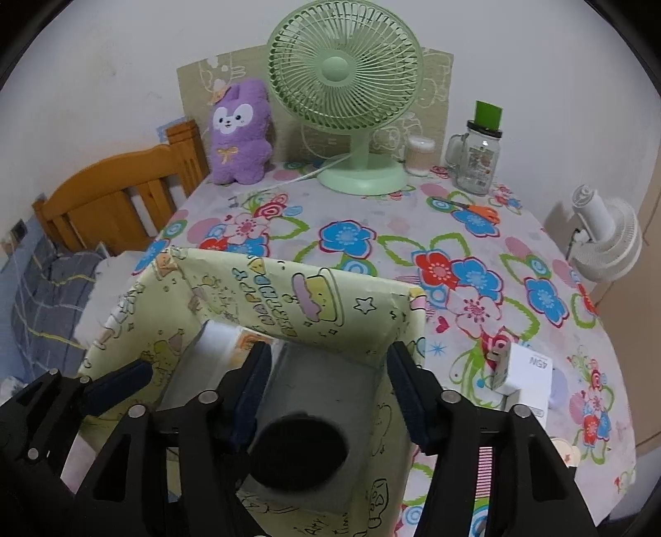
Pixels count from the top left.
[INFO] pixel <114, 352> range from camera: 4.9 inches
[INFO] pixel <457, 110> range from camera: 16.2 inches
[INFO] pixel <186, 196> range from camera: 21.3 inches
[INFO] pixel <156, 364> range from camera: 6.4 inches
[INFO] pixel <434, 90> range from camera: 15.3 inches
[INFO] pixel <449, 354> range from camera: 8.2 inches
